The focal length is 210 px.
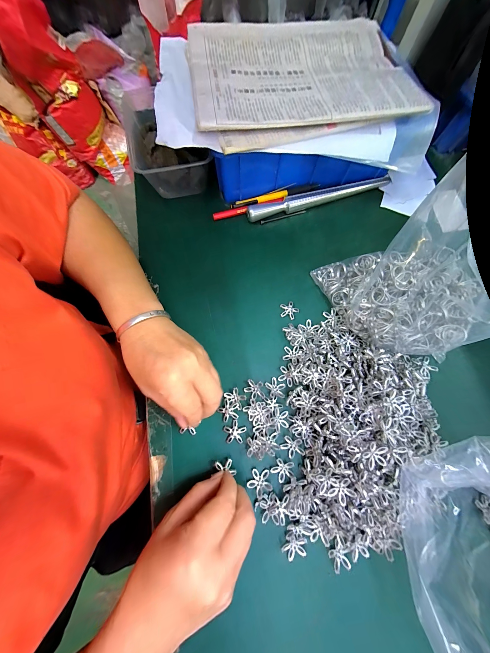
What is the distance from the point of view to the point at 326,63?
0.883 ft

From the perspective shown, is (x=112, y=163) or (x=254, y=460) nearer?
(x=254, y=460)

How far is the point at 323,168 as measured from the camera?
0.988 ft

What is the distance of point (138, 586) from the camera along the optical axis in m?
0.153

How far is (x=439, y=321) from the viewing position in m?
0.223

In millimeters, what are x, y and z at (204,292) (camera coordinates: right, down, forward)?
(-58, -48, 298)

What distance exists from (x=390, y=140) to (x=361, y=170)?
55mm

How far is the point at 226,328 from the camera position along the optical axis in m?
0.280

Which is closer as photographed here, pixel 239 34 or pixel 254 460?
pixel 254 460

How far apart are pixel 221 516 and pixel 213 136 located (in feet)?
1.233

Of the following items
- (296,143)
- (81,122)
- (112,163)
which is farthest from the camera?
(112,163)

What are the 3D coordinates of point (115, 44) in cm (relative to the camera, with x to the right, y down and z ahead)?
(-83.4, -181.7, 135.6)

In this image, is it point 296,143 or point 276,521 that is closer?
point 276,521

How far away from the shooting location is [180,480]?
229 millimetres

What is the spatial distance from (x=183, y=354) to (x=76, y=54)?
205.7cm

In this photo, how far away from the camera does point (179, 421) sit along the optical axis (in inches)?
8.42

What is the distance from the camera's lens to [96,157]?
3.998ft

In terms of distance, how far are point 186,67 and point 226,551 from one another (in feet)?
1.709

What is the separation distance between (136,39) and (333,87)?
1923 mm

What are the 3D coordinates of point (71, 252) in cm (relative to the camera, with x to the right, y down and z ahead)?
(-17.1, -7.4, 20.8)

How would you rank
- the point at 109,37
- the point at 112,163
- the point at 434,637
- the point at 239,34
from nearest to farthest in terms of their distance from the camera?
1. the point at 434,637
2. the point at 239,34
3. the point at 112,163
4. the point at 109,37

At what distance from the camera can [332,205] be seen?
332 mm

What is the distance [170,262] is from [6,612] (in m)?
0.322
